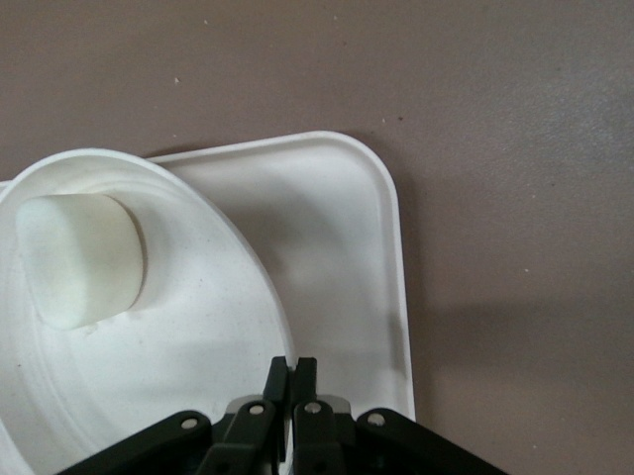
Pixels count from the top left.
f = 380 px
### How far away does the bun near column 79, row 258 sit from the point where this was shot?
18.7 cm.

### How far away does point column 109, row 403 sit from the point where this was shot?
23.7 cm.

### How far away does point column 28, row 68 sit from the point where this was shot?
21.8 cm.

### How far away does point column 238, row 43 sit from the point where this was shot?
18.4 cm.

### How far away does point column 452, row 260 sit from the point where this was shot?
17.4 cm.

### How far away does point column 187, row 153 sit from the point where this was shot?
19.0 cm.

